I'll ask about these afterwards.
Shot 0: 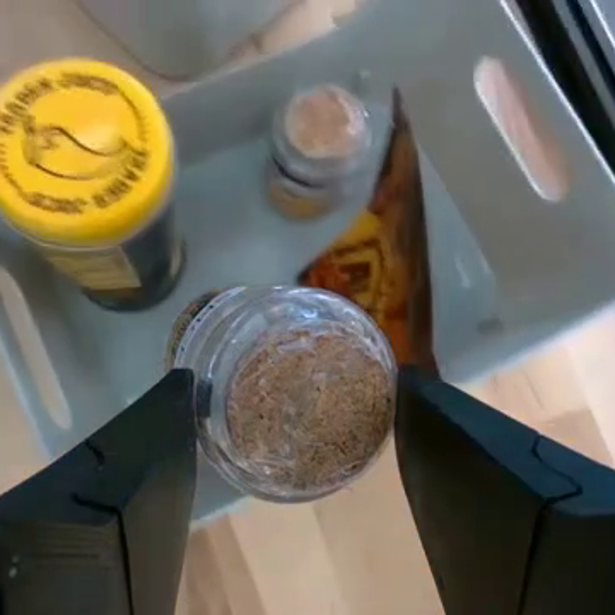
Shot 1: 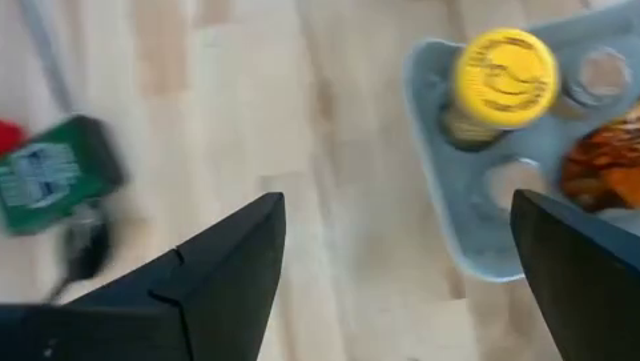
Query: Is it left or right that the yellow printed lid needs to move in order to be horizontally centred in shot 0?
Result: Right.
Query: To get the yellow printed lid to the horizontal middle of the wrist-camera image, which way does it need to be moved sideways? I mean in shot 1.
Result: Left.
